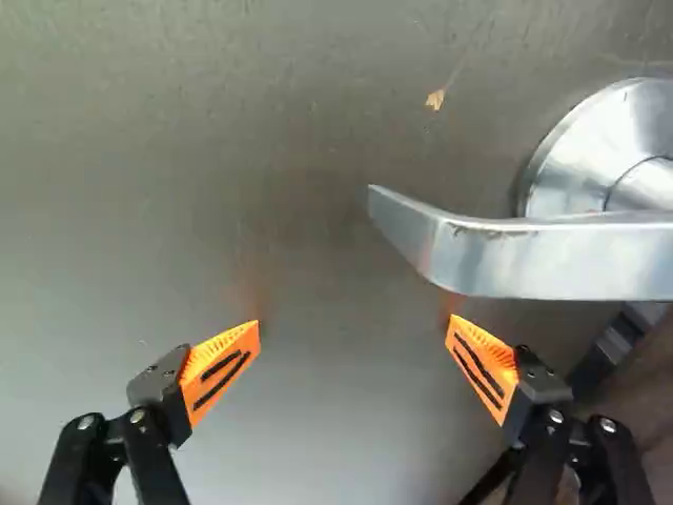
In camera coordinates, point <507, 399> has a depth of 113 mm.
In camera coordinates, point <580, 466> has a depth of 91 mm.
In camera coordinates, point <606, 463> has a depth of 81 mm.
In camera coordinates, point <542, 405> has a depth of 105 mm.
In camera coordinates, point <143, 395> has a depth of 101 mm.
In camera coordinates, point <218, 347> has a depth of 136 mm.
